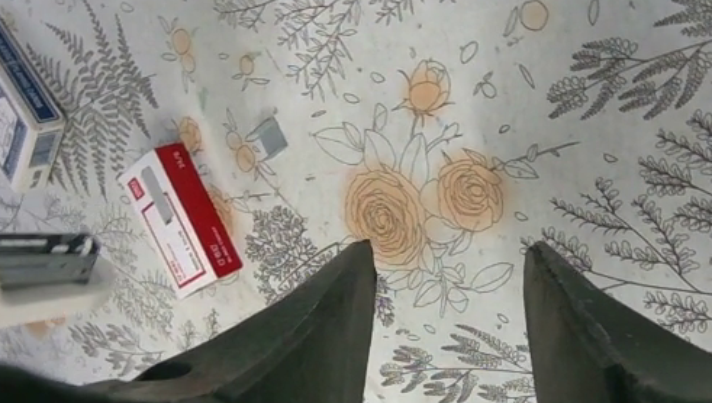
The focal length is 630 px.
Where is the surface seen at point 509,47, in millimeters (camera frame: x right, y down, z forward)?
(48, -48, 190)

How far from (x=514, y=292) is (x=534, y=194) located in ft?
0.123

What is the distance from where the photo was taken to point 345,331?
11.3 cm

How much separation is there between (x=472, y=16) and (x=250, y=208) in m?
0.145

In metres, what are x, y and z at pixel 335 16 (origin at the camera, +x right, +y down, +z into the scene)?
(-0.007, -0.068, 0.232)

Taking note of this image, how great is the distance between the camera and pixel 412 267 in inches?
9.55

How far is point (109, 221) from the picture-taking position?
1.255 ft

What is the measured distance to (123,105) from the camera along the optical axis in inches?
13.31

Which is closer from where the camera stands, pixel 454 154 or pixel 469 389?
pixel 454 154

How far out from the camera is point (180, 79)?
0.991ft

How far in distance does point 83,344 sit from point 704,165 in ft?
1.364

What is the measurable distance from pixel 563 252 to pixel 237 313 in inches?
7.25

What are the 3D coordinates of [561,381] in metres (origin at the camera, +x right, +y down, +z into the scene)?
(0.033, 0.029, 0.097)

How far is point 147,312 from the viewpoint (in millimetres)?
385

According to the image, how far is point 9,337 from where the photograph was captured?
0.539 m

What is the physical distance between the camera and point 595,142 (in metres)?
0.180

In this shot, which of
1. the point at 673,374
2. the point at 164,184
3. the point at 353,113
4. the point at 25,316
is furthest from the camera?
the point at 164,184

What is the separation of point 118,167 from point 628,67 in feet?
0.920

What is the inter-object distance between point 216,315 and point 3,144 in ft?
0.559

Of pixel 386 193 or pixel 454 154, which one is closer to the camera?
pixel 454 154

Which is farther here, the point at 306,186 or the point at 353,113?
the point at 306,186

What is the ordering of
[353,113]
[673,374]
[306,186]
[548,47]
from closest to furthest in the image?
1. [673,374]
2. [548,47]
3. [353,113]
4. [306,186]

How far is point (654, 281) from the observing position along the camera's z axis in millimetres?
180
